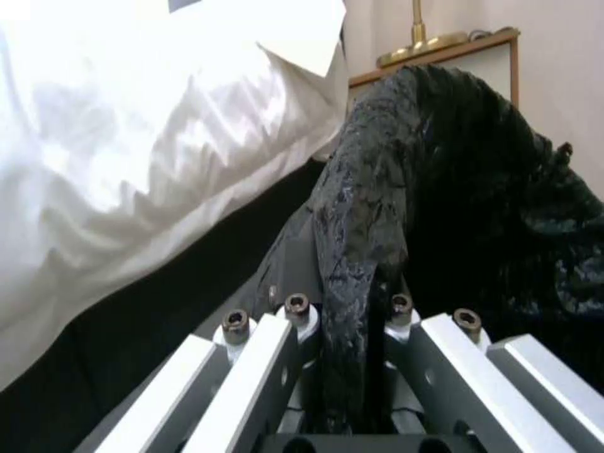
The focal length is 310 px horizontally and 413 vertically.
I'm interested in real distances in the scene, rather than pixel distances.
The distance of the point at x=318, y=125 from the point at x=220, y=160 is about 30.7 cm.
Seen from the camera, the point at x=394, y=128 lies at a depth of 12.9 cm.
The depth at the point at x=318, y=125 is 69.1 cm.
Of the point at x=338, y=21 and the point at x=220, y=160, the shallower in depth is the point at x=220, y=160.
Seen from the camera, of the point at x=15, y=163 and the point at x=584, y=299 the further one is the point at x=15, y=163.
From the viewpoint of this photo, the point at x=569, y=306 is 19.9 cm away.
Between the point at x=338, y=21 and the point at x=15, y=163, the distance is 50.0 cm.
